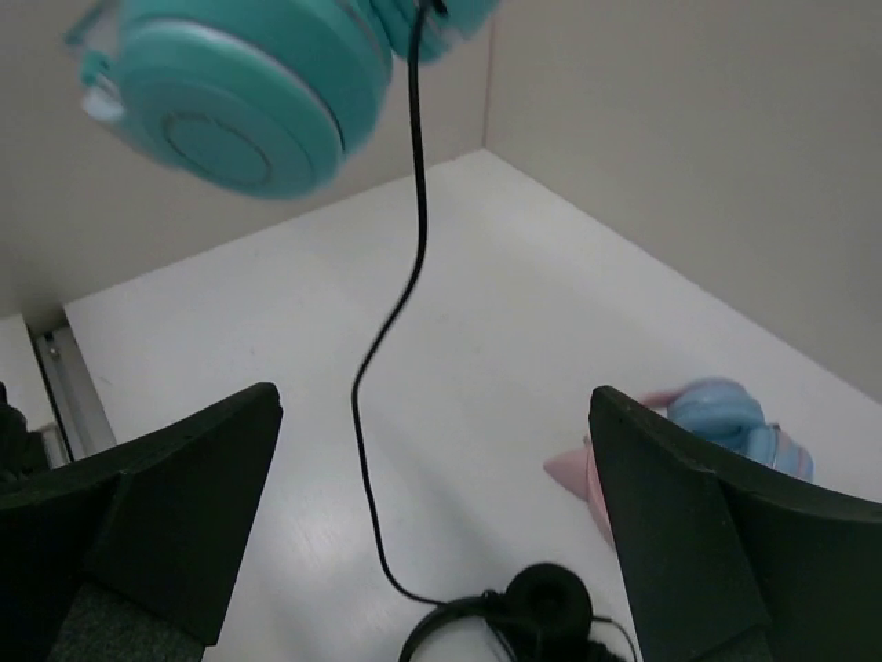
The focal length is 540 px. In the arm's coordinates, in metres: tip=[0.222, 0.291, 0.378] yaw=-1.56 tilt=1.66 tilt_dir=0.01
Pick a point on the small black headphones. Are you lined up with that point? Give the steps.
Small black headphones: pixel (540, 619)
Where the gripper would land if lowered vertically: below the picture
Offset right in the picture ≈ 0.074 m
Offset up in the picture ≈ 0.037 m
Picture right, in the arm's axes = (cos(yaw), sin(yaw)) = (cos(-1.56), sin(-1.56)) = (0.011, -1.000)
Picture up, in the arm's axes = (-sin(yaw), cos(yaw)) = (1.000, 0.011)
Move = offset right × picture right + offset up × picture up = 0.074 × (0.011, -1.000) + 0.037 × (1.000, 0.011) = (0.038, -0.074) m
Goal = tip + move = (0.222, 0.291) + (0.038, -0.074) = (0.260, 0.217) m
Length of the move = √(0.038² + (-0.074)²) = 0.083 m
Lined up (within 0.02 m)? 0.083 ≥ 0.02, so no
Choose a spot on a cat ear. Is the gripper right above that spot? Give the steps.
Cat ear: pixel (568, 468)
Where the gripper would land if lowered vertically: below the picture
Offset right in the picture ≈ 0.121 m
Offset up in the picture ≈ 0.183 m
Picture right, in the arm's axes = (cos(yaw), sin(yaw)) = (cos(-1.56), sin(-1.56)) = (0.011, -1.000)
Picture up, in the arm's axes = (-sin(yaw), cos(yaw)) = (1.000, 0.011)
Move = offset right × picture right + offset up × picture up = 0.121 × (0.011, -1.000) + 0.183 × (1.000, 0.011) = (0.184, -0.119) m
Goal = tip + move = (0.222, 0.291) + (0.184, -0.119) = (0.406, 0.172) m
Length of the move = √(0.184² + (-0.119)²) = 0.219 m
Lined up (within 0.02 m)? 0.219 ≥ 0.02, so no
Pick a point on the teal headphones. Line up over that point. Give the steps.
Teal headphones: pixel (252, 95)
Where the gripper would land if lowered vertically: below the picture
Offset right in the picture ≈ -0.050 m
Offset up in the picture ≈ 0.057 m
Picture right, in the arm's axes = (cos(yaw), sin(yaw)) = (cos(-1.56), sin(-1.56)) = (0.011, -1.000)
Picture up, in the arm's axes = (-sin(yaw), cos(yaw)) = (1.000, 0.011)
Move = offset right × picture right + offset up × picture up = -0.050 × (0.011, -1.000) + 0.057 × (1.000, 0.011) = (0.056, 0.051) m
Goal = tip + move = (0.222, 0.291) + (0.056, 0.051) = (0.278, 0.342) m
Length of the move = √(0.056² + 0.051²) = 0.076 m
Lined up already (within 0.02 m)? 0.076 ≥ 0.02, so no
